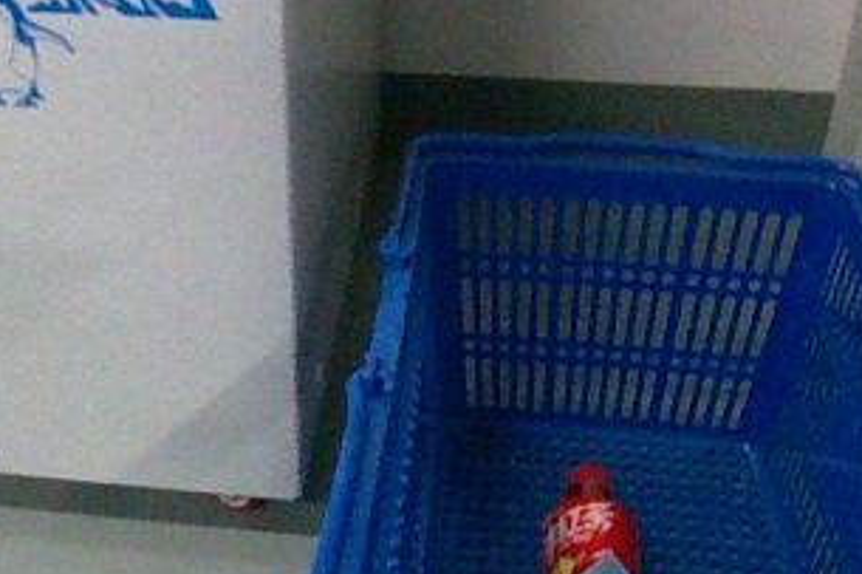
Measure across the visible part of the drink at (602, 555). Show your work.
Real size ≈ 6.1 cm
Endpoints: (544, 555), (640, 555)
Size in the image = 640 − 544 = 96 px
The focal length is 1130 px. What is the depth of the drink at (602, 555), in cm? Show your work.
Distance from the camera = focal length × real size / size in the image = 1130 × 6.1 / 96 = 71.8 cm
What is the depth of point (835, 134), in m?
1.092
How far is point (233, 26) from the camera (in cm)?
59.5
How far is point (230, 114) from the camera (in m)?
0.621
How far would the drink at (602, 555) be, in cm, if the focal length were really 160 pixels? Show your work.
Distance from the camera = focal length × real size / size in the image = 160 × 6.1 / 96 = 10.2 cm
